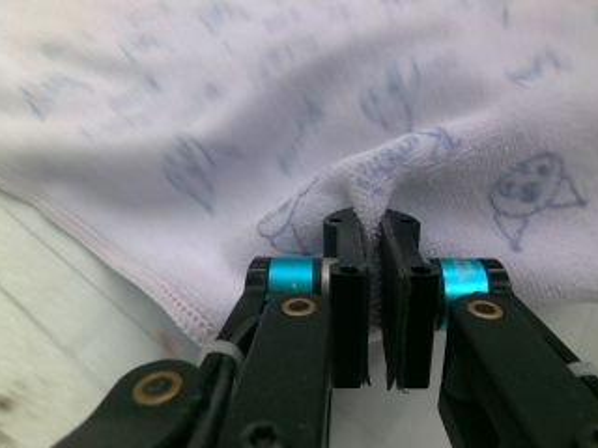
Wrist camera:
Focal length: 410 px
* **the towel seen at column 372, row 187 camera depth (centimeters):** 10.9
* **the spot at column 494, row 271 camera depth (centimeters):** 8.0
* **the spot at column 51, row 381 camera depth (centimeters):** 13.5
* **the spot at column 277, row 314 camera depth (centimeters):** 7.0
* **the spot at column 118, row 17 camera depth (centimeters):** 25.4
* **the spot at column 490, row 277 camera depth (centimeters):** 7.9
